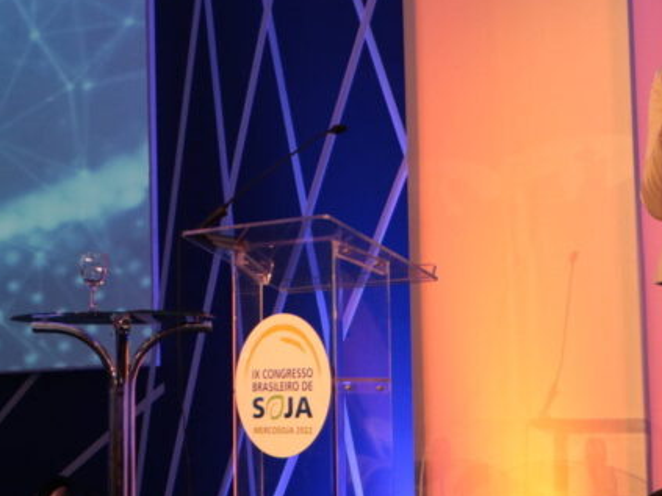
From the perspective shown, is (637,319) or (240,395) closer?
(240,395)

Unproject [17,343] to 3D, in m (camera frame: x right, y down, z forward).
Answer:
(-0.99, 0.30, 5.34)

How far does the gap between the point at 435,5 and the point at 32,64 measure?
5.07 feet

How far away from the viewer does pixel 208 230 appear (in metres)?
3.19

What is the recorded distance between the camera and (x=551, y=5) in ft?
13.9

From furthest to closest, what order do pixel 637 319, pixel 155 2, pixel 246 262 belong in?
pixel 155 2 → pixel 637 319 → pixel 246 262

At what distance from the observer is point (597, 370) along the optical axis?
411cm

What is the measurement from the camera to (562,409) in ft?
13.6

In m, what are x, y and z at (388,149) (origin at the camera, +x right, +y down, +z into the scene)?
(0.15, -0.26, 4.53)

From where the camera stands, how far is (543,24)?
4.24 meters

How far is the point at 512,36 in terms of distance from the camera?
4298 millimetres

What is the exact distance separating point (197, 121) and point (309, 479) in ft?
6.42

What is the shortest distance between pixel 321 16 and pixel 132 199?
32.3 inches

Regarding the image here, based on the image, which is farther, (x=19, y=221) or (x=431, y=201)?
(x=19, y=221)

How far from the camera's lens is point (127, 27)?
5107mm

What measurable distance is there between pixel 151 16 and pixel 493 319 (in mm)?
1507

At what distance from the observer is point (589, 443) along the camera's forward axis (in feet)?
13.5

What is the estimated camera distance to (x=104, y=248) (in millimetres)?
5088

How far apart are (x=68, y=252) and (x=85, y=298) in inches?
6.6

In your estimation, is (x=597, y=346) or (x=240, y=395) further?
(x=597, y=346)

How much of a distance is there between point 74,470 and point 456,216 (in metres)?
1.61

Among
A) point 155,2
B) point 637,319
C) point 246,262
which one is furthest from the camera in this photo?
point 155,2

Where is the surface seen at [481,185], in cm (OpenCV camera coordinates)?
(38, -16, 435)
